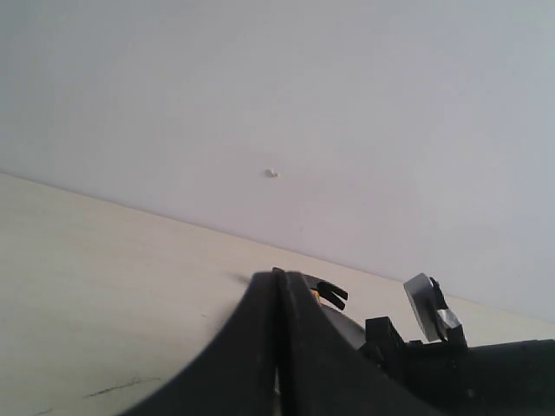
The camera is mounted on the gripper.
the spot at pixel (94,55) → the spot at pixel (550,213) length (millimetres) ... 821
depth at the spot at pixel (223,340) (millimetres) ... 81
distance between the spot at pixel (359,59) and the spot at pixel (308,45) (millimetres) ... 81
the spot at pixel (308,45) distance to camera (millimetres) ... 620
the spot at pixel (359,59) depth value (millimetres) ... 639
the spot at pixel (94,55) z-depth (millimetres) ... 583
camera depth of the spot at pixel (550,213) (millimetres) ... 805
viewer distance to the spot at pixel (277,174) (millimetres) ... 692
